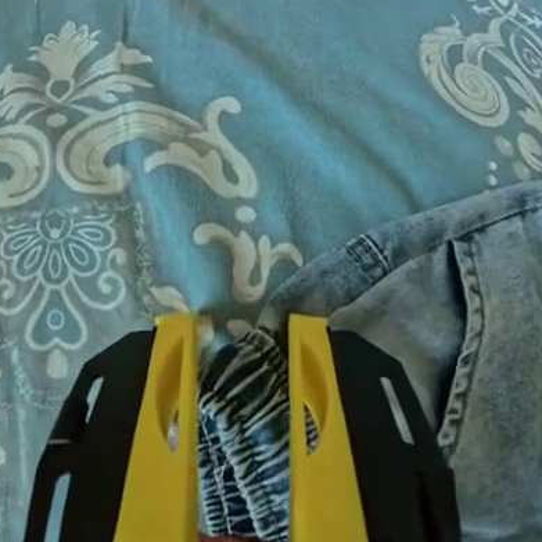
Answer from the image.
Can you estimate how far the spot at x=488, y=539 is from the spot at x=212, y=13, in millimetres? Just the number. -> 383
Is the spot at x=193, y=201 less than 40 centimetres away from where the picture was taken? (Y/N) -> Y
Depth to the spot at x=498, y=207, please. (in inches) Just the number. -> 8.8
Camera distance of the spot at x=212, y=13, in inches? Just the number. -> 10.3
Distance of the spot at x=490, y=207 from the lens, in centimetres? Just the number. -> 22.2
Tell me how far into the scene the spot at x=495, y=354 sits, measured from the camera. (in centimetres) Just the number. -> 18.6
